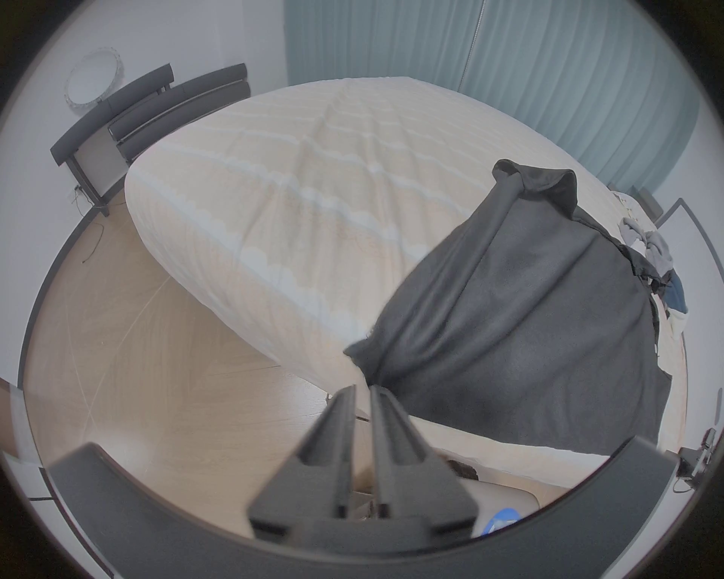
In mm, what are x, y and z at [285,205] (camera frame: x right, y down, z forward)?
(-62, -69, 147)

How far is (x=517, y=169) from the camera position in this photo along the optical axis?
0.186m

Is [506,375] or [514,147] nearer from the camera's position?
[506,375]

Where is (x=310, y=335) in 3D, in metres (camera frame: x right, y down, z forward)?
(-0.031, 0.028, 0.117)

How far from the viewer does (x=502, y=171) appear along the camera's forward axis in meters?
0.207

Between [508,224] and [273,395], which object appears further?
[273,395]

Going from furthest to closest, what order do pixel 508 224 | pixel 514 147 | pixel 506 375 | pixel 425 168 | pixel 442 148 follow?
pixel 514 147
pixel 442 148
pixel 425 168
pixel 508 224
pixel 506 375

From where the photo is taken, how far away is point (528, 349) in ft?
0.326

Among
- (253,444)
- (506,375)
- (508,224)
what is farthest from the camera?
(253,444)

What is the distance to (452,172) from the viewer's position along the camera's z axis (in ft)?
0.653

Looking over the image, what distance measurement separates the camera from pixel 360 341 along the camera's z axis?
0.107 metres

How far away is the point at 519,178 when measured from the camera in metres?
0.178

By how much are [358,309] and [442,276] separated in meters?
0.057

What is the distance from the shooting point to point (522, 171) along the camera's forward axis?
18.4 cm

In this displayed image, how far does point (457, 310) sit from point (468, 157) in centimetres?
25.5

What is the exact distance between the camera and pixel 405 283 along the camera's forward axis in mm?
121

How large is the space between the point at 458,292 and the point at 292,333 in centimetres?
10.9

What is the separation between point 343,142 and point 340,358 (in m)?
0.243

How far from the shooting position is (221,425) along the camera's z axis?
37.5 centimetres

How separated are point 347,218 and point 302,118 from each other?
25.5 centimetres

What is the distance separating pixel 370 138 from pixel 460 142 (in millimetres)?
163

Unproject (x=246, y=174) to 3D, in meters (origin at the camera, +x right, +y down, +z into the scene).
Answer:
(-0.118, -0.118, 0.166)

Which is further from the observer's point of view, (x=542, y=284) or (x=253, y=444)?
(x=253, y=444)
